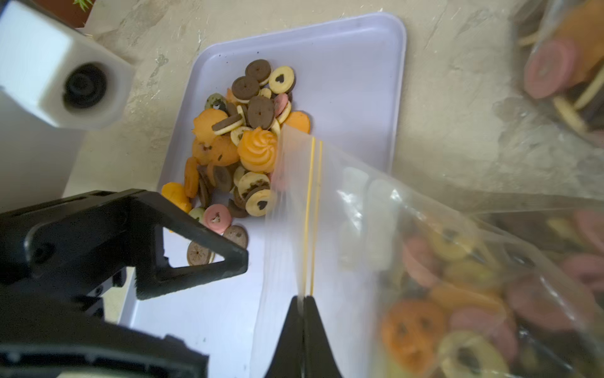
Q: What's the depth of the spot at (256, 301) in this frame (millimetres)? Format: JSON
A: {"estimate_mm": 200}
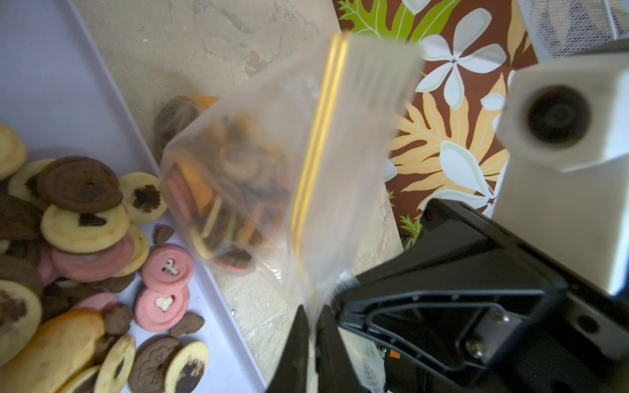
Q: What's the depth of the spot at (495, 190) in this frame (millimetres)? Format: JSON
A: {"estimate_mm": 452}
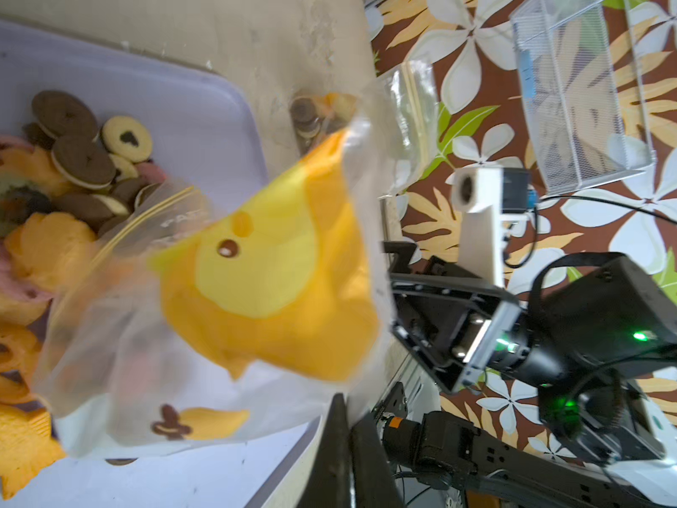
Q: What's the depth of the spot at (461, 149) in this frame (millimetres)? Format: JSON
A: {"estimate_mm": 597}
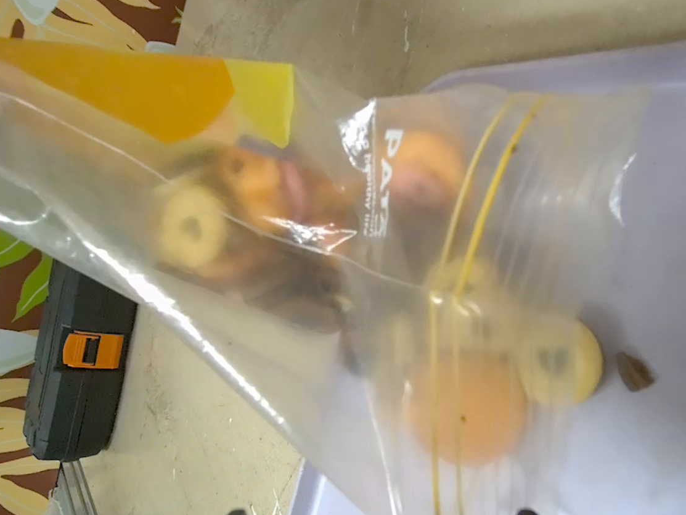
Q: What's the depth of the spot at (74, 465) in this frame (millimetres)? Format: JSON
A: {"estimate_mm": 582}
